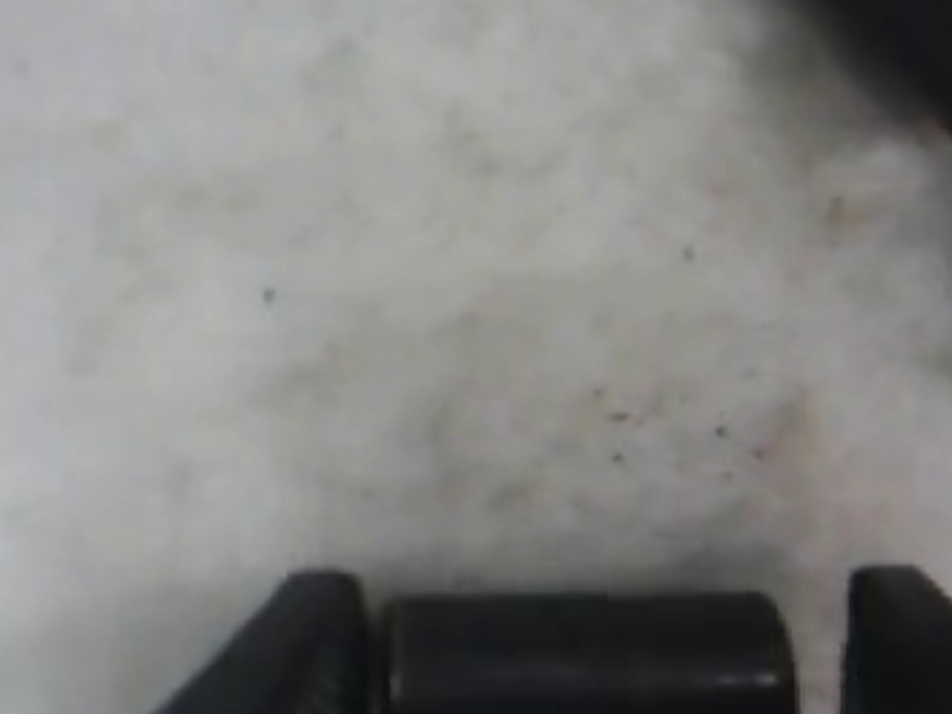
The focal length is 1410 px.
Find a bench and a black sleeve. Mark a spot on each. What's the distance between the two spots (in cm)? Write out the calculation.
Bench: at (38, 87), depth: about 10.8 cm
Black sleeve: at (586, 703), depth: about 11.6 cm
Difference across the image: about 6.5 cm
Depth difference = 11.6 - 10.8 = 0.8 cm
Total distance = sqrt(difference across the image^2 + depth difference^2) = sqrt(6.5^2 + 0.8^2) = 6.5 cm
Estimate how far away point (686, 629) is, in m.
0.12
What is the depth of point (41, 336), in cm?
11.4
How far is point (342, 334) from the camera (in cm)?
11.8
